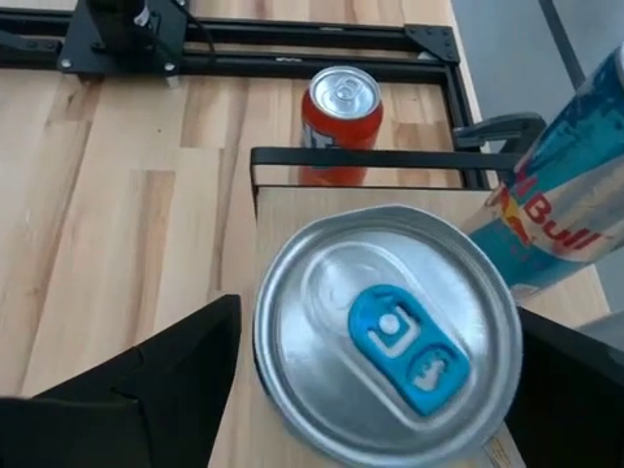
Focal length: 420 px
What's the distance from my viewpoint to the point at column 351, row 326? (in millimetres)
80 mm
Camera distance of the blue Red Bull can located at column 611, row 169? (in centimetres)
12.8 cm
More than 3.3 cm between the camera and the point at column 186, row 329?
yes
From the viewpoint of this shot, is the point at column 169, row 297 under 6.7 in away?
no
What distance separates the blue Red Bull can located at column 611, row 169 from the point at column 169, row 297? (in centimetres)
33.0 cm
